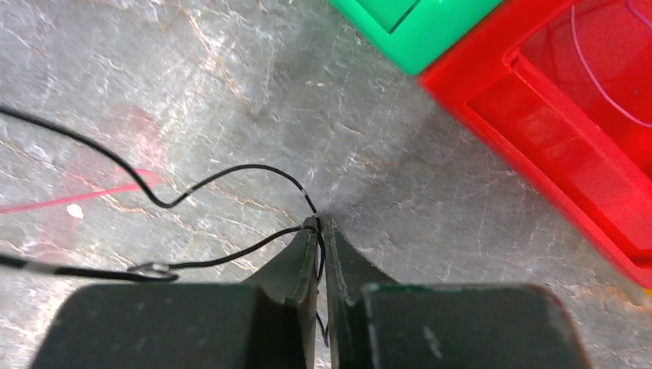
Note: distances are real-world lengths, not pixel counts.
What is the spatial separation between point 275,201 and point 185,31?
0.264ft

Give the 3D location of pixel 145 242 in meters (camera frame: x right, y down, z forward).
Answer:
(-0.086, 0.028, 0.158)

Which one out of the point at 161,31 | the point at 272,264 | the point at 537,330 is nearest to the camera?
the point at 537,330

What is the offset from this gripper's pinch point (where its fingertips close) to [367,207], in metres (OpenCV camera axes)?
(0.021, -0.007, 0.003)

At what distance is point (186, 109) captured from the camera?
0.14m

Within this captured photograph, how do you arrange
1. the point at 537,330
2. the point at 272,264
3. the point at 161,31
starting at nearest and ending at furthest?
the point at 537,330, the point at 272,264, the point at 161,31

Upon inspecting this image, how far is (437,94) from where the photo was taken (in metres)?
0.11

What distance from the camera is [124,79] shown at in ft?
0.46

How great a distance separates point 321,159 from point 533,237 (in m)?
0.11

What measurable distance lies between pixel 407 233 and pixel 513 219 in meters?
0.05

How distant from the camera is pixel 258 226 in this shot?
155 mm

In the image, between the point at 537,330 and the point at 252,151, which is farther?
the point at 252,151

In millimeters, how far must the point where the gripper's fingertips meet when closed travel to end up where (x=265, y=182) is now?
31

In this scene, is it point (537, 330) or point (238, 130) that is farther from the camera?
point (238, 130)

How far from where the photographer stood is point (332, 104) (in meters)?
0.14

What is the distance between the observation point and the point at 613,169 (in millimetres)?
101

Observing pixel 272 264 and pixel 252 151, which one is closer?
pixel 272 264

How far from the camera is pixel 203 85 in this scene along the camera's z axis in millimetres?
140

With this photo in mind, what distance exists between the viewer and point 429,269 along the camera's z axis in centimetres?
16.0

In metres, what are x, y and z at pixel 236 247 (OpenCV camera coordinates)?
(-0.042, 0.030, 0.158)

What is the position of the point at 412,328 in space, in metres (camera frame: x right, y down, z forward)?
(0.008, 0.014, 0.031)

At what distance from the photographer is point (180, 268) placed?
6.36 inches

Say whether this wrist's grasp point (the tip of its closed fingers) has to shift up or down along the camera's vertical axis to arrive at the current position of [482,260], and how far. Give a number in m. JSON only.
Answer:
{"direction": "down", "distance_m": 0.019}

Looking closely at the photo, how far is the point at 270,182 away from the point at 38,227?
0.375 feet

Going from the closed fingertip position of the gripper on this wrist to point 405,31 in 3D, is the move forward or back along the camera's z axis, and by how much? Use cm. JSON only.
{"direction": "back", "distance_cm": 5.1}

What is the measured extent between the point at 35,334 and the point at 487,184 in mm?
238

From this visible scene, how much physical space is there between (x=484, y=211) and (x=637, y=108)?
0.238 feet
